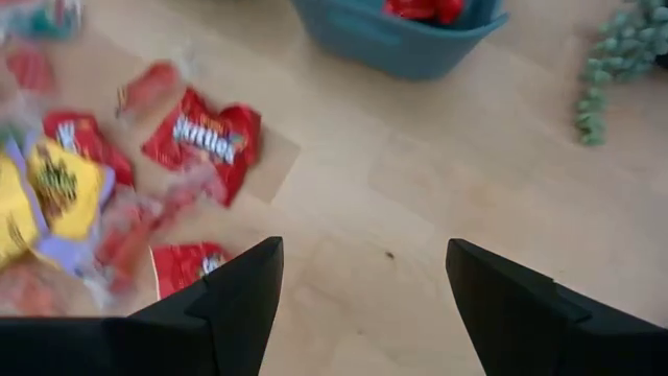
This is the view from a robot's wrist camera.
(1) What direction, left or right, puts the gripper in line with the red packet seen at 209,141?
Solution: The answer is left.
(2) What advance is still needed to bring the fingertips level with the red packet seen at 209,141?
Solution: Approximately 5.4 inches.
